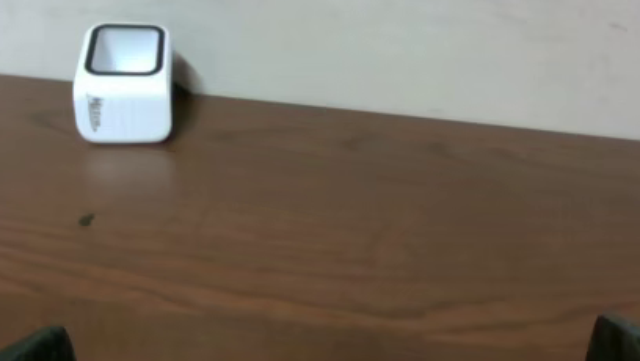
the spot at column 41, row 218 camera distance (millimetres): 389
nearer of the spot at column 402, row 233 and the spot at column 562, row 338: spot at column 562, row 338
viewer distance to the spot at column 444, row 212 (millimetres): 447
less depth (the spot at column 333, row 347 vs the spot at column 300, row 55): spot at column 333, row 347
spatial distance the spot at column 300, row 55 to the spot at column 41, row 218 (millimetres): 317
